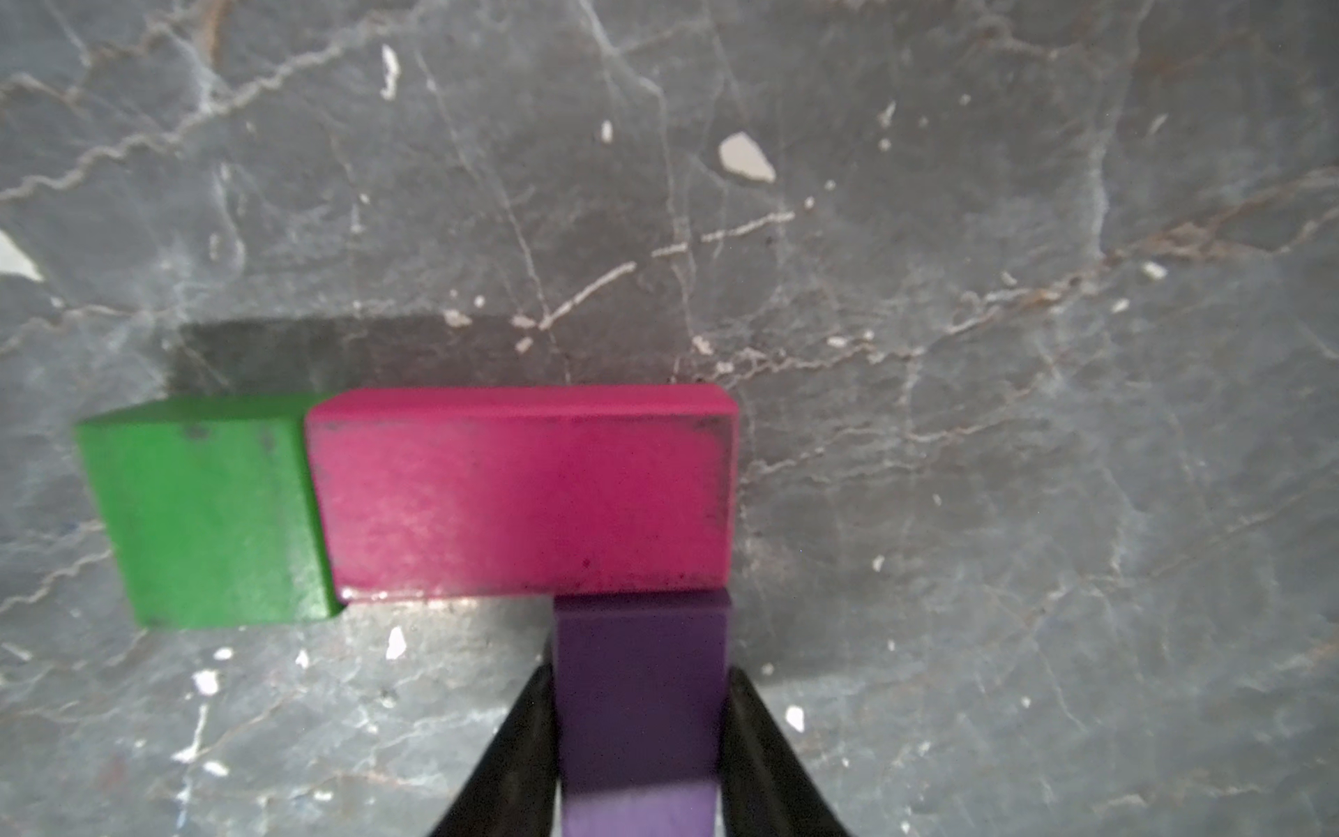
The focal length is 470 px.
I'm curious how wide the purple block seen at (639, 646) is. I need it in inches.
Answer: That'd be about 1.1 in.
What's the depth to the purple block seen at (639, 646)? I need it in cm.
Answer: The depth is 7.6 cm.
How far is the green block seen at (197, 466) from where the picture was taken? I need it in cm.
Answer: Around 6.3 cm.
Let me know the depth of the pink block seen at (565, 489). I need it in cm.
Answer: Approximately 6.8 cm.
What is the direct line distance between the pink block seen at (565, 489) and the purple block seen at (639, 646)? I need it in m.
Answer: They're about 0.028 m apart.
